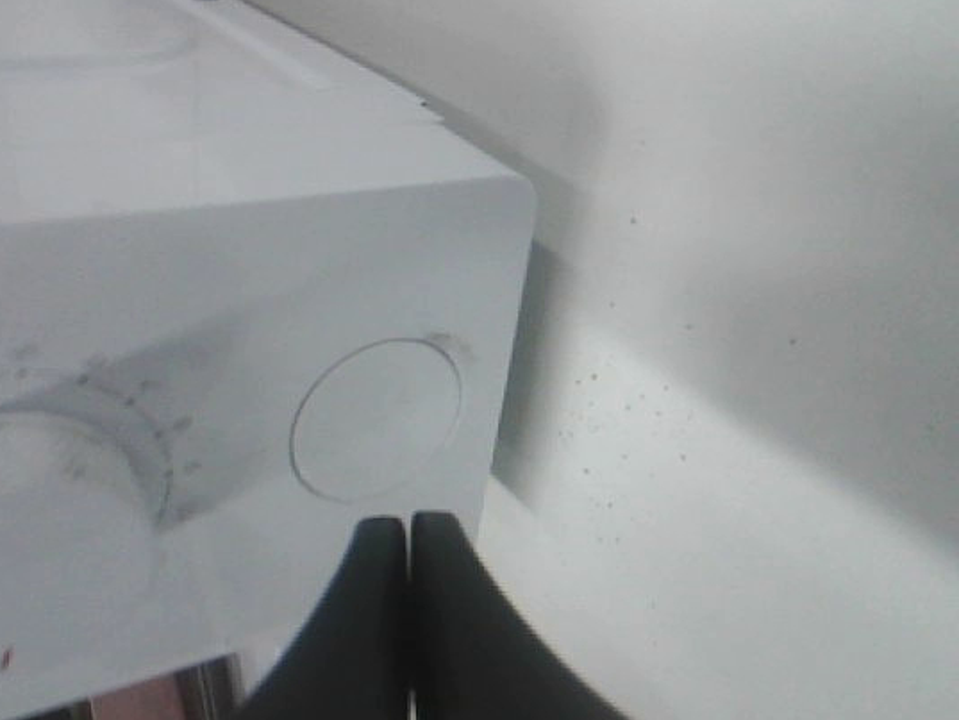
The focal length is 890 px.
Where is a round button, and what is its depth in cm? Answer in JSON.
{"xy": [379, 420], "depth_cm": 16.1}
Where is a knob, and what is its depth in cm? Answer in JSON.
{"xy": [4, 531], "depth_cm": 11.7}
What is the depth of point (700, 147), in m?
0.146
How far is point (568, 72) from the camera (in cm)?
17.0
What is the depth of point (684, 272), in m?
0.153
